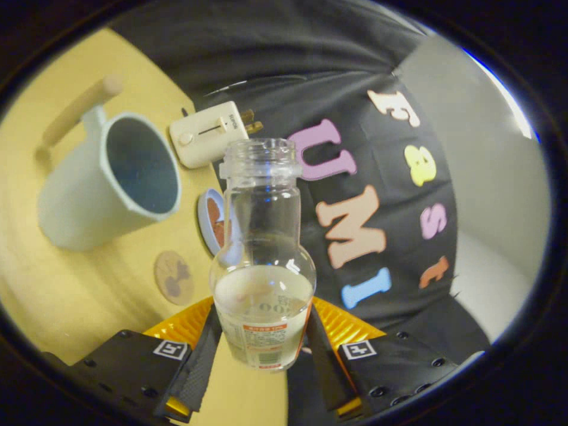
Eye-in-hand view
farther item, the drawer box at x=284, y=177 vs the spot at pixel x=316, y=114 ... not in the image
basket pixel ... no basket visible
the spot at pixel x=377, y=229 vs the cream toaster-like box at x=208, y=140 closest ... cream toaster-like box at x=208, y=140
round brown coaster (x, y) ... x=174, y=277
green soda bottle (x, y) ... no green soda bottle in this image
